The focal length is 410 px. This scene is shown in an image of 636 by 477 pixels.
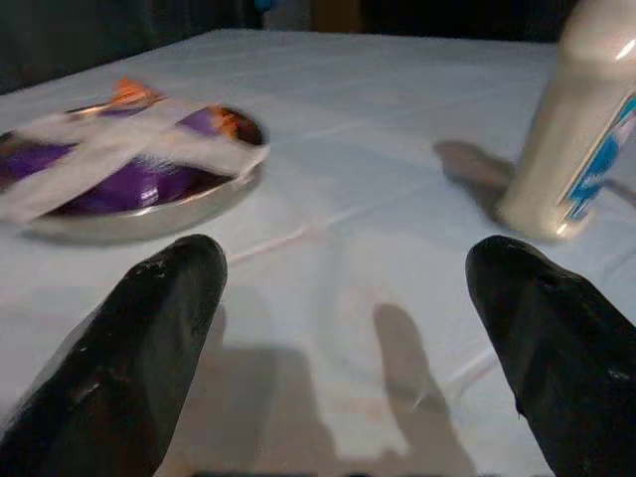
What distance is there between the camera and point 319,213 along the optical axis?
22.9 cm

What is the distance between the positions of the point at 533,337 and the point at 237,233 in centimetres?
16.4

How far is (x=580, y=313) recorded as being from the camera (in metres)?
0.07

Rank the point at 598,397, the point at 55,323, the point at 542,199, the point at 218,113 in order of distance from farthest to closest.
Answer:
the point at 218,113 → the point at 542,199 → the point at 55,323 → the point at 598,397

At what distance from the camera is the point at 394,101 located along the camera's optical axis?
0.39 m

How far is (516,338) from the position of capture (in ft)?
0.27

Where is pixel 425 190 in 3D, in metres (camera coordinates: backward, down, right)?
(-0.247, -0.030, 0.063)

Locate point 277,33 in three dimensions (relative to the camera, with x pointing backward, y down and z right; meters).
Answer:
(-0.734, -0.374, -0.079)

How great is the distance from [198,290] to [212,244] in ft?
0.05

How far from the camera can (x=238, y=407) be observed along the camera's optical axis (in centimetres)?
13.5

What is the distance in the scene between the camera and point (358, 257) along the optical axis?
0.643 feet

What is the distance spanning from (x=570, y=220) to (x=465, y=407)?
0.12 metres

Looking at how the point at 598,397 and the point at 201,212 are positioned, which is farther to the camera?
the point at 201,212

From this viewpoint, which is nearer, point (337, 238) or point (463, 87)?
point (337, 238)

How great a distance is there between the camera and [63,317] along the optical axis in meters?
0.17

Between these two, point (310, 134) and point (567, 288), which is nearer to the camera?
point (567, 288)

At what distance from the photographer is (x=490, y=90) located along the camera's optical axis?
411 millimetres

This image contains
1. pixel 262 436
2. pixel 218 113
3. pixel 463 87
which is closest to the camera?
pixel 262 436

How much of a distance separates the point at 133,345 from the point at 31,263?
0.17 m

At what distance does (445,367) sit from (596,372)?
0.289 ft

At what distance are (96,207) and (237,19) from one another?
82.6 centimetres

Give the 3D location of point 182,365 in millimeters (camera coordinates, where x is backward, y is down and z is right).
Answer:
(-78, 24, -27)

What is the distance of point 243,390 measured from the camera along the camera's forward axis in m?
0.14
